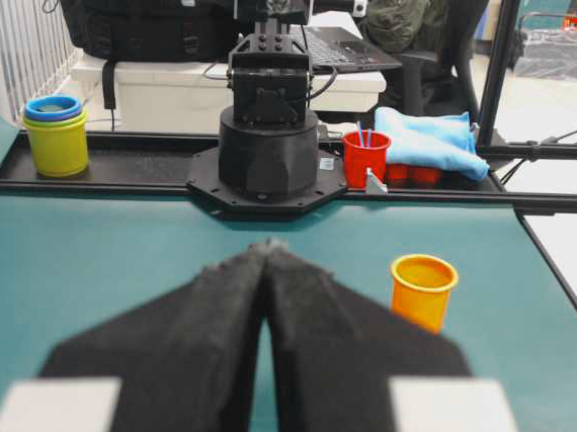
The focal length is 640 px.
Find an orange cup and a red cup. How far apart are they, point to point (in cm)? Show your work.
Orange cup: pixel (423, 289), depth ≈ 56.3 cm
Red cup: pixel (365, 158), depth ≈ 81.7 cm
Gap across the image ≈ 14.7 cm
Depth gap = 81.7 − 56.3 = 25.4 cm
Straight-line distance = √(gap across the image² + depth gap²) = √(14.7² + 25.4²) = 29.3 cm
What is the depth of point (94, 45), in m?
1.295
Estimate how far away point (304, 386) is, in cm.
9.1
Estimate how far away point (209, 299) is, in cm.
11.6
